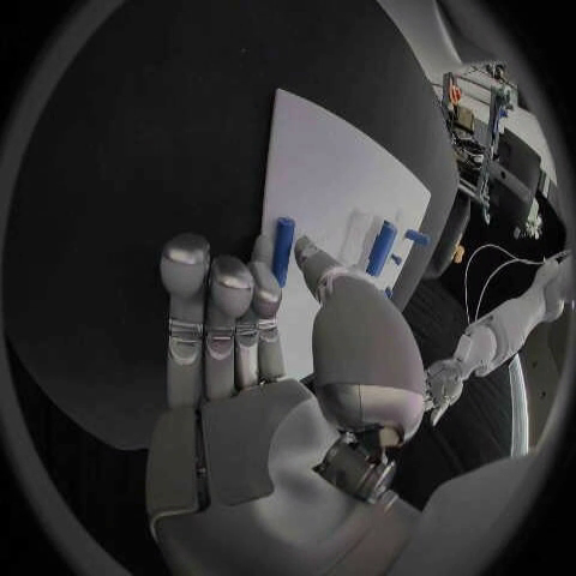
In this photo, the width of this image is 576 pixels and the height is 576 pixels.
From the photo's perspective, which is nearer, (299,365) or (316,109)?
(316,109)

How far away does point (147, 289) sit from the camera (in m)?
0.103

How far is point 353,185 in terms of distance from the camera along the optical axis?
0.472ft

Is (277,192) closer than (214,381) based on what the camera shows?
No

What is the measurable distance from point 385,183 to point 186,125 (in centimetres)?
21.0

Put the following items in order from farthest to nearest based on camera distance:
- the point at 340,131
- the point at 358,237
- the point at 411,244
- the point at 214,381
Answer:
the point at 411,244
the point at 358,237
the point at 340,131
the point at 214,381

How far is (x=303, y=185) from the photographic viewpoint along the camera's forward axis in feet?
0.399

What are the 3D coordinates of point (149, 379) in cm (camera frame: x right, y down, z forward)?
(-16.7, 9.3, 14.7)

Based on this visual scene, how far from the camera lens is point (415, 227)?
0.868ft

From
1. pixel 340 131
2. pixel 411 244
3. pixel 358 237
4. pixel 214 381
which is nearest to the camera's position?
pixel 214 381

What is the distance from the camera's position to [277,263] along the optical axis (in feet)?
0.440

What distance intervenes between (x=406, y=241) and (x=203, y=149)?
0.355 m

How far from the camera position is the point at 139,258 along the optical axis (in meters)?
0.091

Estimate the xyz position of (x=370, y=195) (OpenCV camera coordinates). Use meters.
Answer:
(0.102, -0.086, 0.160)

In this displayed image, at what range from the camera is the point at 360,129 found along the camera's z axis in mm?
116

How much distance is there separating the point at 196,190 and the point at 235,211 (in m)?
0.032

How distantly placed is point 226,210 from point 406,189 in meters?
0.254

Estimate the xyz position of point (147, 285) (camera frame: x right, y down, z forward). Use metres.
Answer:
(-0.109, -0.001, 0.102)

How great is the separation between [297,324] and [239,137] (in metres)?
0.184

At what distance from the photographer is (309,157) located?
4.38 inches

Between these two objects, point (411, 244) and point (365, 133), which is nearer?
point (365, 133)

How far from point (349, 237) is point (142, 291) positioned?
0.707ft

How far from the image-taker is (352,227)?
6.80 inches
